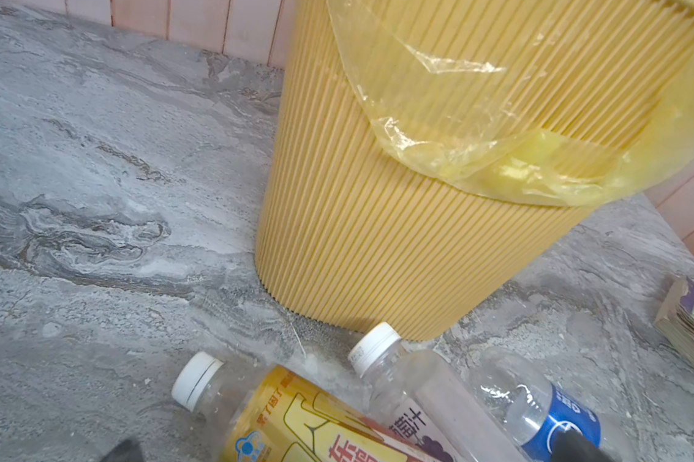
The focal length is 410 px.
Prompt: Is the end effector offset to the right relative to the yellow bin at pixel x=541, y=31? Reply YES or NO.
Response: NO.

Prompt: If the gripper travels 70 millimetres the way it's pointing, do its fingertips stop short of the point level with the yellow bin at pixel x=541, y=31? Reply YES or NO.
Response: YES.

